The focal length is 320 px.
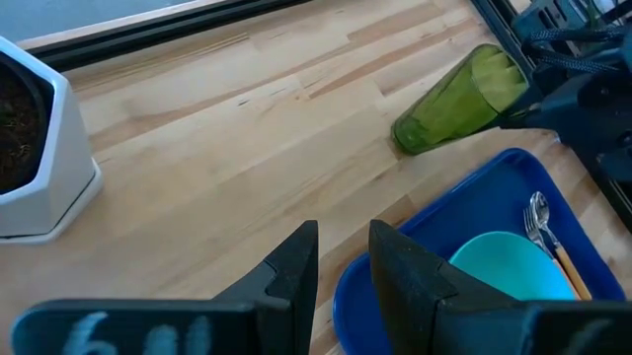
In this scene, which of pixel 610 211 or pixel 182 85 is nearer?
pixel 182 85

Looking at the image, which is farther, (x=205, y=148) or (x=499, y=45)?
(x=499, y=45)

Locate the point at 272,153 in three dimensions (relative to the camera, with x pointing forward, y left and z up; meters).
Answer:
(0.398, 0.057, 0.033)

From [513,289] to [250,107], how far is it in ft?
1.508

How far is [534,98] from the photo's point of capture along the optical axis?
0.312 meters

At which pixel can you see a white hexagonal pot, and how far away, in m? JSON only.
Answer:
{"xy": [44, 168], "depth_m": 0.195}

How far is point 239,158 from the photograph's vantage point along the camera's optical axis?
0.382m

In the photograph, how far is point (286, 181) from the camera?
0.395 meters

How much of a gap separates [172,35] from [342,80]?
230 millimetres

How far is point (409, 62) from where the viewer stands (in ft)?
1.726

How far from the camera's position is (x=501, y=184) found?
1.722 feet

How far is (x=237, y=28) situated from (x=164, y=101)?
5.72 inches

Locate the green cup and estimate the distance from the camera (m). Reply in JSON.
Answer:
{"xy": [459, 99], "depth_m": 0.350}

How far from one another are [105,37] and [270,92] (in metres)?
0.191

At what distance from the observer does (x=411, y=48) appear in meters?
0.537

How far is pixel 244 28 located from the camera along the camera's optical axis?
431 mm

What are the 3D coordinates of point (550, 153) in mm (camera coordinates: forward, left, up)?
(597, -438, 51)

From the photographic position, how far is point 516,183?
53.9 centimetres

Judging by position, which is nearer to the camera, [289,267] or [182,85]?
[289,267]
